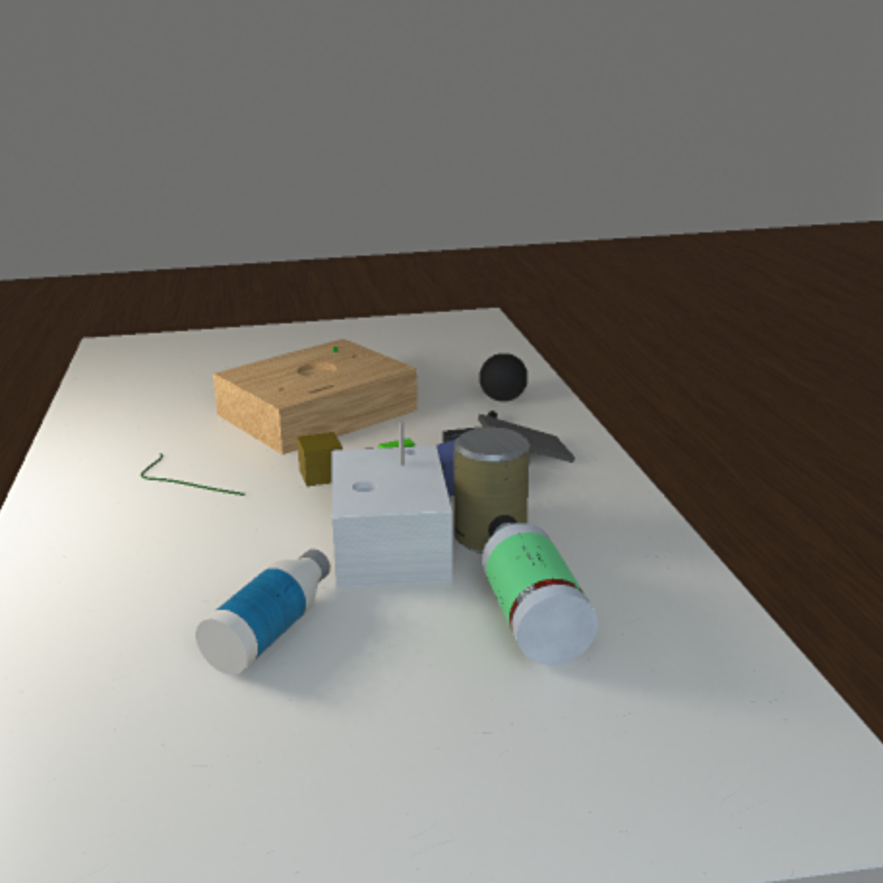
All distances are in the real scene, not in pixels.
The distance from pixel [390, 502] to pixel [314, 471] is 21.6 cm.
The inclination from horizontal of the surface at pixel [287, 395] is 1 degree.
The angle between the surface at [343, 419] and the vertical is 0 degrees.
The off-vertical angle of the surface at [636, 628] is 90 degrees.
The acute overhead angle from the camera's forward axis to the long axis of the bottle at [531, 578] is 11 degrees.
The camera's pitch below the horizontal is 25 degrees.
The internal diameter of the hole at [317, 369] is 5.5 cm.
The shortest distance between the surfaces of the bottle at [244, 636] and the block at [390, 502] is 0.6 cm.
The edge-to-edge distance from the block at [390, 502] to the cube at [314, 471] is 7.4 cm.
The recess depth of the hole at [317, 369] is 0.9 cm.
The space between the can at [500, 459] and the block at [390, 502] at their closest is 1.1 cm.
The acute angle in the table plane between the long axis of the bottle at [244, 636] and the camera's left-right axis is 64 degrees.
